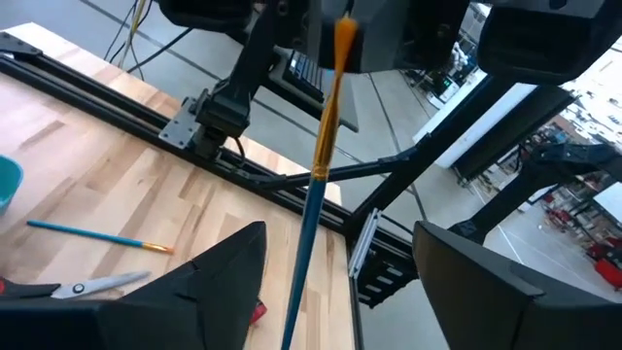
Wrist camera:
The horizontal offset in the image from the tool tip to the teal bin at (12, 173) is 0.359 m left.
Measured along the approach axis, the fingertips are short of the teal bin at (12, 173) by 0.242 m.
